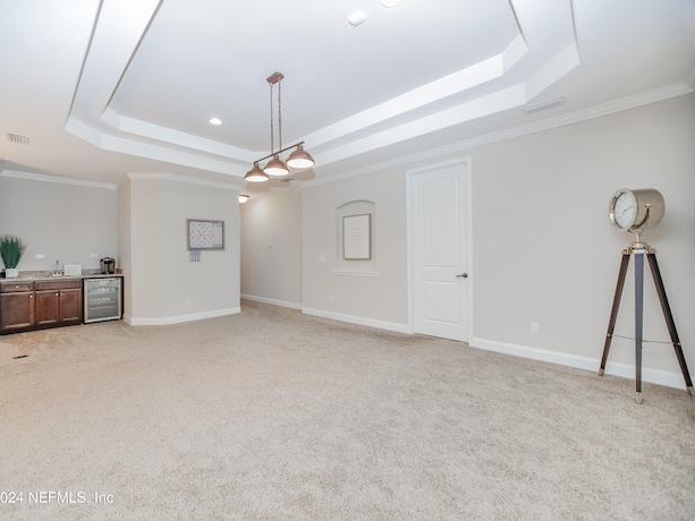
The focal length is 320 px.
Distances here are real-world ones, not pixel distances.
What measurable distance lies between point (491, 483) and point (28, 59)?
4.06m

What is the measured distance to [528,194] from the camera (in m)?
3.67

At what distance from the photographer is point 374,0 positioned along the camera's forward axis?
232 centimetres

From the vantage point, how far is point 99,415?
7.85ft

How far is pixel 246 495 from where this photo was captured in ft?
5.25

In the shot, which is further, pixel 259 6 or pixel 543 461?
pixel 259 6

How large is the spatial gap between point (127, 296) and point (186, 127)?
10.5 ft

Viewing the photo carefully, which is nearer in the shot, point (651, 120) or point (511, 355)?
point (651, 120)

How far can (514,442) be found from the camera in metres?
2.07

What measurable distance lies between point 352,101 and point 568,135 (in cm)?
236

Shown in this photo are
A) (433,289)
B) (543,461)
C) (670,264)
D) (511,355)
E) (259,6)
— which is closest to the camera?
(543,461)

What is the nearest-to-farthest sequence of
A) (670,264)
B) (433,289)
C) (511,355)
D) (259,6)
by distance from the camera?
(259,6), (670,264), (511,355), (433,289)

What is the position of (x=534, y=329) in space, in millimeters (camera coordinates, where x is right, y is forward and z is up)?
(2084, 3644, -765)

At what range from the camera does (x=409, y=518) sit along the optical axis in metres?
1.47

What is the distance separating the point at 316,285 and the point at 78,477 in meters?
4.66

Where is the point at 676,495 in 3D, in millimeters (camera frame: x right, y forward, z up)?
(1619, 1622, -1159)

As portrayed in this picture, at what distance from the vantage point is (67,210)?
5811 mm

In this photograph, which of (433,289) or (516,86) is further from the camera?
(433,289)

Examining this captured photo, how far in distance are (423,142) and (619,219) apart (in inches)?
88.4

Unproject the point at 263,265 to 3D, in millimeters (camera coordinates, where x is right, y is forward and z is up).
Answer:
(-2084, 7982, -127)

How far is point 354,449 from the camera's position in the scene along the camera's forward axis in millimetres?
1985

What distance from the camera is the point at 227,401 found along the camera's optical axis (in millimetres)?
2621

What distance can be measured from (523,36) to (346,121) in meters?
2.32
